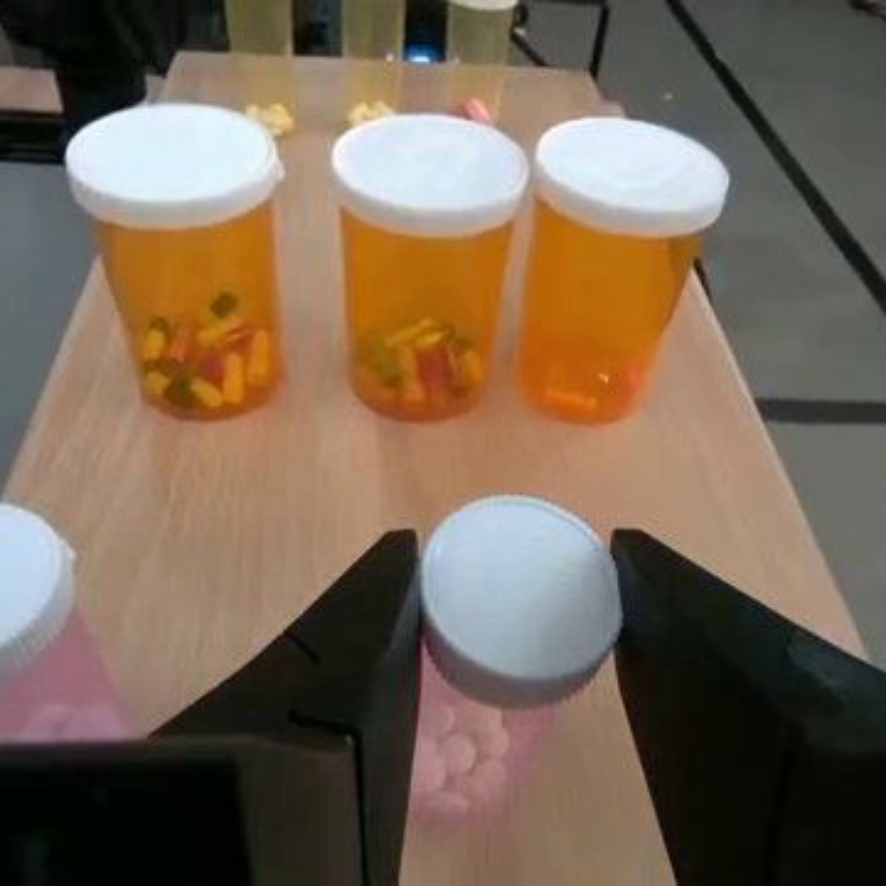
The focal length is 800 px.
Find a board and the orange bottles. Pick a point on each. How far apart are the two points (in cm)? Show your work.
Board: pixel (294, 527), depth ~ 19.3 cm
Orange bottles: pixel (427, 257), depth ~ 18.4 cm
Offset across the image ~ 7.1 cm
Depth offset = 19.3 - 18.4 = 0.9 cm
Straight-line distance = sqrt(offset across the image**2 + depth offset**2) = sqrt(7.1**2 + 0.9**2) = 7.2 cm
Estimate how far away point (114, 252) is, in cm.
18.0
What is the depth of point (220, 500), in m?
0.197
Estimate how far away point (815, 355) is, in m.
1.751
